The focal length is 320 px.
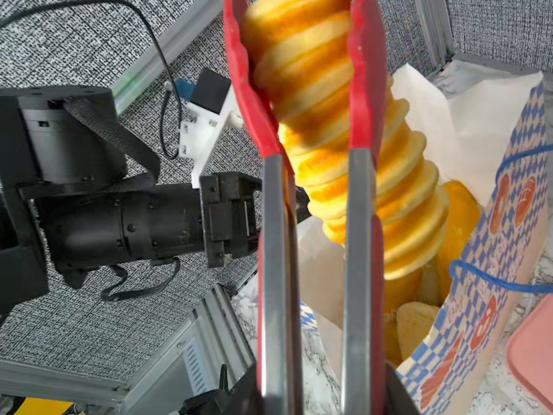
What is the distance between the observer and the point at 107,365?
0.73 meters

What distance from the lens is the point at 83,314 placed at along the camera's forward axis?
0.65m

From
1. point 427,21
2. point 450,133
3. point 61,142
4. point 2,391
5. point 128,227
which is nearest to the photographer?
point 61,142

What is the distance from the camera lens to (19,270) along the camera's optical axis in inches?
9.46

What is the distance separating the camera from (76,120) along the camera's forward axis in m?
0.23

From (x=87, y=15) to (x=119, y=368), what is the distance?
63.4 centimetres

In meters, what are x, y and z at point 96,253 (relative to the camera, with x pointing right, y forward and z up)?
(-0.133, 0.265, -0.032)

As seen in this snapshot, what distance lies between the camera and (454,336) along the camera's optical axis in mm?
222

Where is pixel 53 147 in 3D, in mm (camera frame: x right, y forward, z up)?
(-142, 231, 37)

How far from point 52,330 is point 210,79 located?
22.94 inches

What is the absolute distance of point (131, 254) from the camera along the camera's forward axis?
0.890ft

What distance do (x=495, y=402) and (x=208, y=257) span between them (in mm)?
378

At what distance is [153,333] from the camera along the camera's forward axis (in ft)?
2.44

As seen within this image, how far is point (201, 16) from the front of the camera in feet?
1.59

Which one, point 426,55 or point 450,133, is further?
point 426,55

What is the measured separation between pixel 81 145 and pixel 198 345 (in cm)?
55.6

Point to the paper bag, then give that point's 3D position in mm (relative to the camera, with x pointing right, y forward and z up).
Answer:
(517, 202), at (218, 261, 4)

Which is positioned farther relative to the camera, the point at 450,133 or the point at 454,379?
the point at 450,133
